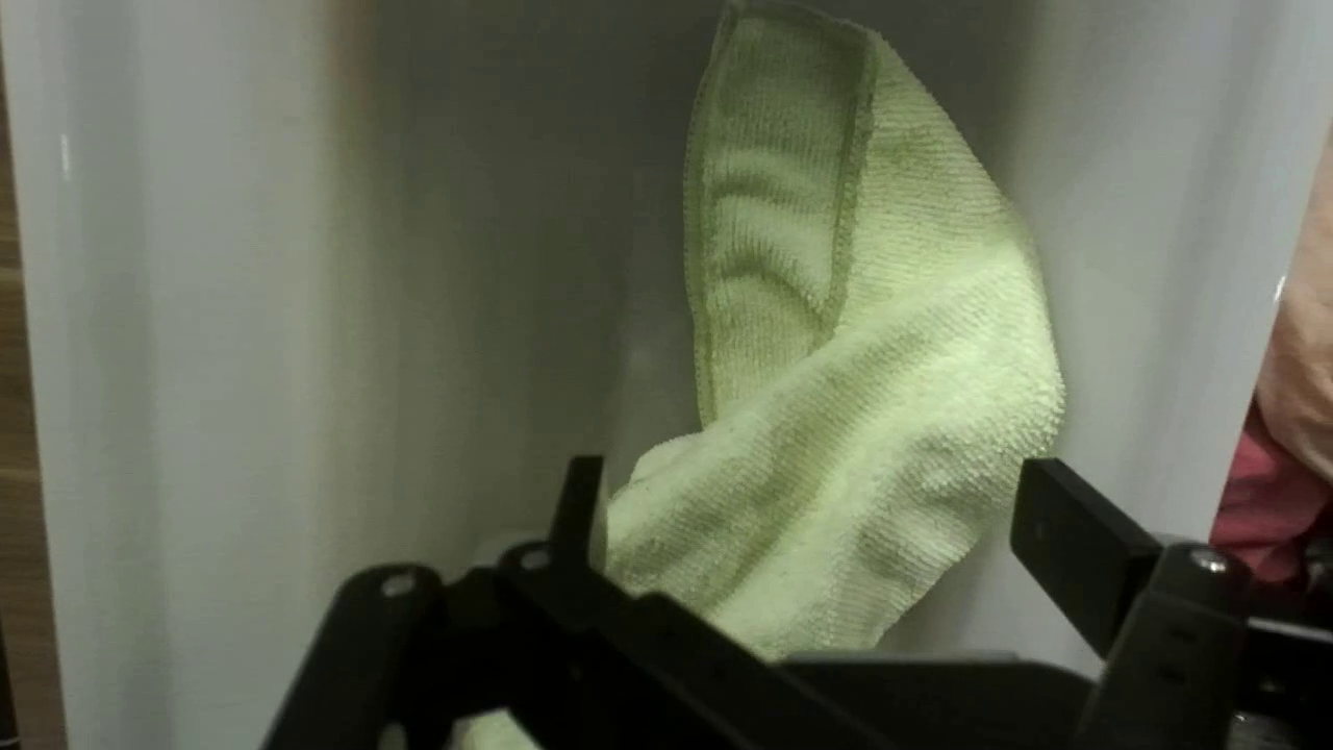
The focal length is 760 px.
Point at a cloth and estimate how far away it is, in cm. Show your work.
Location: (798, 514)
Edge pixels: (691, 312), (1063, 393)
Apparent size = √((1063 - 691)² + (393 - 312)²) = 381 px
Physical size ≈ 11.0 cm
Distance from the camera = focal length × physical size / apparent size = 760 × 11.0 / 381 = 21.9 cm
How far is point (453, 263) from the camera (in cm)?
25.7
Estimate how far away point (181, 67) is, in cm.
19.8
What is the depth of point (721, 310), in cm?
24.3
